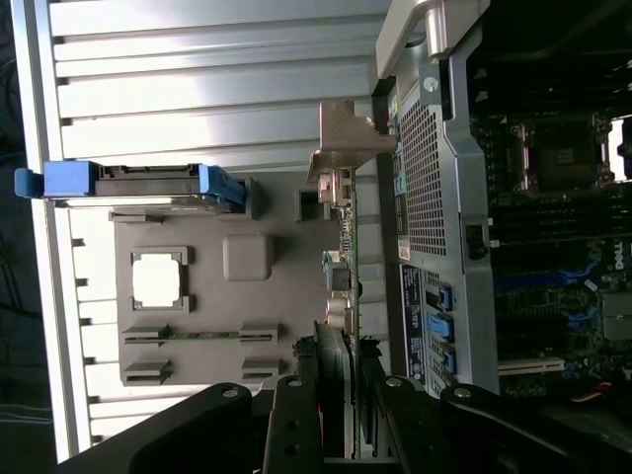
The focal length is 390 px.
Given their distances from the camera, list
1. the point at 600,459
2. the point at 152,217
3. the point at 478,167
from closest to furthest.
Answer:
1. the point at 600,459
2. the point at 478,167
3. the point at 152,217

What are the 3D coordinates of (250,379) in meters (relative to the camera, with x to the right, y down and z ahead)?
(-0.061, 0.129, 0.364)

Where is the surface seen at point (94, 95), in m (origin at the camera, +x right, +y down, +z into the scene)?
(-0.221, -0.147, 0.385)

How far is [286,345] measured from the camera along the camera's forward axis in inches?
15.16

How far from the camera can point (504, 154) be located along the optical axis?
1.201 feet

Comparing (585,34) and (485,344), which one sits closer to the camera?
(485,344)

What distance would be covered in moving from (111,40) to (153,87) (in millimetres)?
63

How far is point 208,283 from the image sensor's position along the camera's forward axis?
382 mm

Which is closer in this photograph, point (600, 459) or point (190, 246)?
point (600, 459)

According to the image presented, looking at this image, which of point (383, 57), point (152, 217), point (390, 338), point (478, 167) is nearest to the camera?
point (478, 167)

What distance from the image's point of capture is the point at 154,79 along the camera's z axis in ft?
1.26

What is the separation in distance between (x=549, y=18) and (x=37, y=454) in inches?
68.77

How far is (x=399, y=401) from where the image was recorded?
0.10m

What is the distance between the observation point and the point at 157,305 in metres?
0.37

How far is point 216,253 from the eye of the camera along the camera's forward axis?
0.38 meters

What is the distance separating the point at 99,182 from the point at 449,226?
0.696ft

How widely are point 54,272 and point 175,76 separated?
9.03 inches

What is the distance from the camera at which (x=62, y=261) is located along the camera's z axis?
385 mm

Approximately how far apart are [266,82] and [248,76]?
1.9 centimetres

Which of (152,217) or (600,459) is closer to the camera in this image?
(600,459)

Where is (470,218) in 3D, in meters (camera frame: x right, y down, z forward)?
(0.088, -0.013, 0.220)

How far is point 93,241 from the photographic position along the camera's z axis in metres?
0.39

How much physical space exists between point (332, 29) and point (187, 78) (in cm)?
15.2
